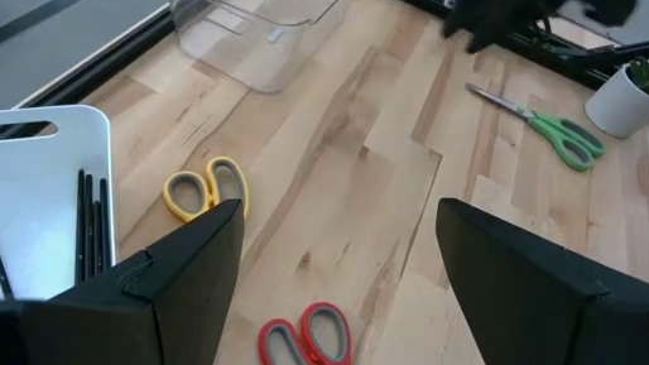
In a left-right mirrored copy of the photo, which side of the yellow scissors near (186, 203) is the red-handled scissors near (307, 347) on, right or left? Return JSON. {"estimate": "left"}
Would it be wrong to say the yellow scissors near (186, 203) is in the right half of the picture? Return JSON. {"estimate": "yes"}
